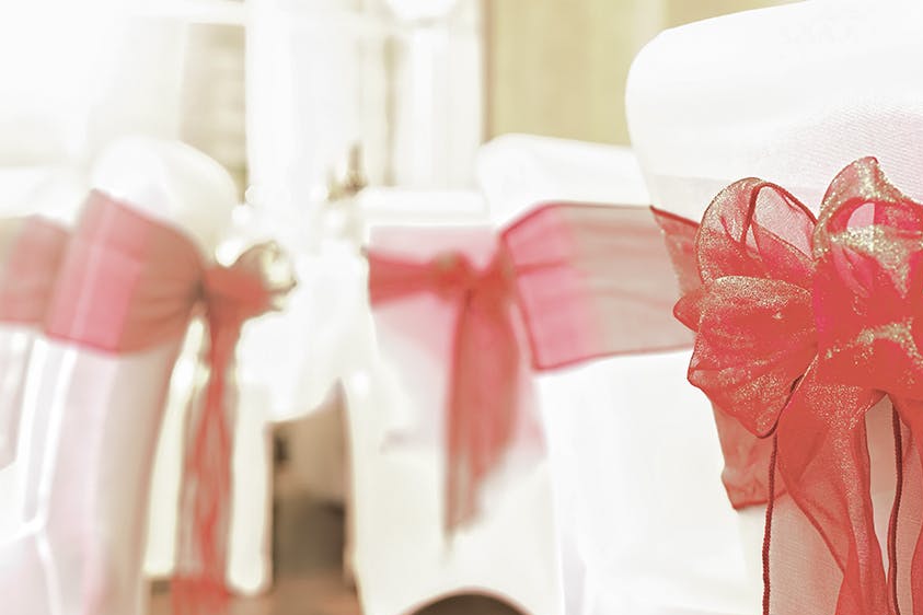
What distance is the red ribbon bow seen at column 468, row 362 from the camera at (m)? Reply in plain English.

The red ribbon bow seen at column 468, row 362 sits 3.24m from the camera.

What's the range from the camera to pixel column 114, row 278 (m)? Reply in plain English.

From the viewpoint of this photo, pixel column 114, row 278 is 2.03m away.

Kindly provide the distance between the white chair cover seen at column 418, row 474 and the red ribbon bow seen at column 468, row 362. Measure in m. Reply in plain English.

A straight line from the white chair cover seen at column 418, row 474 to the red ribbon bow seen at column 468, row 362 would be 0.25m long.

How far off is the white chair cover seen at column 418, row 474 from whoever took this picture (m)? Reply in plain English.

From where the picture was taken, the white chair cover seen at column 418, row 474 is about 3.35m away.

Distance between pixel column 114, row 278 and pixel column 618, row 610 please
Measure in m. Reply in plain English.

The real-world distance between pixel column 114, row 278 and pixel column 618, row 610 is approximately 0.67m.

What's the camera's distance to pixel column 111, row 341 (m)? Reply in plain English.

The depth of pixel column 111, row 341 is 2.04m.

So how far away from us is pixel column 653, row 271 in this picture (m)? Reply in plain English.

The scene depth at pixel column 653, row 271 is 2.02m.

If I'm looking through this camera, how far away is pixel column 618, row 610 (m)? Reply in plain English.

The distance between the lens and pixel column 618, row 610 is 1.95m.

